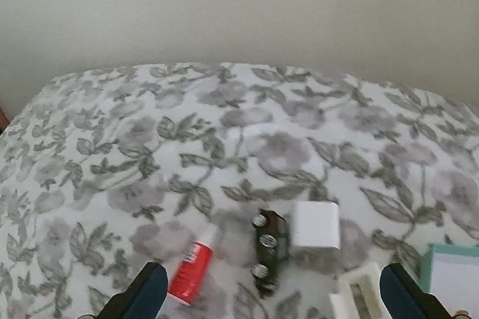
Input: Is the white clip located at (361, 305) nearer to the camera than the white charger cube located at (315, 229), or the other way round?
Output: The white clip is nearer.
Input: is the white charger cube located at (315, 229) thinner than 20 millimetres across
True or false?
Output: false
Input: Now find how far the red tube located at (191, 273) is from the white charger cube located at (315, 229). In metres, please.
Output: ~0.108 metres
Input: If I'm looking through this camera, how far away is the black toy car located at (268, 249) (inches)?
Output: Approximately 8.0 inches.
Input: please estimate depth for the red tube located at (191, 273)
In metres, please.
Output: Around 0.207 metres.
